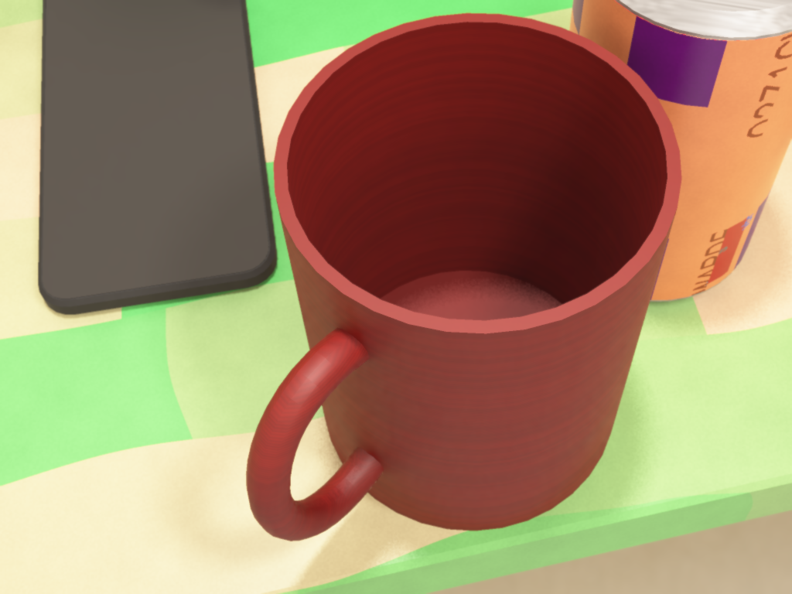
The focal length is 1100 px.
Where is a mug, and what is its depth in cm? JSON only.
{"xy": [470, 227], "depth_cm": 33.5}
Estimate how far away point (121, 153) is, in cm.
38.1
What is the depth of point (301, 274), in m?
0.241
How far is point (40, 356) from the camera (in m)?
0.349
